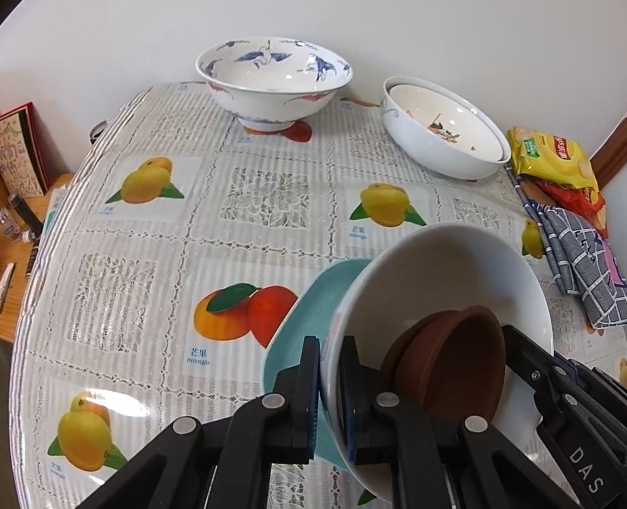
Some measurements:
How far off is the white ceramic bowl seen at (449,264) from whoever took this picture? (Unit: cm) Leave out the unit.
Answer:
12.9
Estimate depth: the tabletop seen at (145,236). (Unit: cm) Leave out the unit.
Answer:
22.2
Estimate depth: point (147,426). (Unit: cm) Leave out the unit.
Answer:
14.9
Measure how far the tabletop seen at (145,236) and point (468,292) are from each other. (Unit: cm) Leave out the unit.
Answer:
24.8
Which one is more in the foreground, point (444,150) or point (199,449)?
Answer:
point (199,449)
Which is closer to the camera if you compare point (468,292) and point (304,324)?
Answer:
point (468,292)
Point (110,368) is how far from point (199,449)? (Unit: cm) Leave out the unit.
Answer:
16.4
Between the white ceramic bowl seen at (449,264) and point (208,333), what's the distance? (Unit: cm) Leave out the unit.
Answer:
16.6
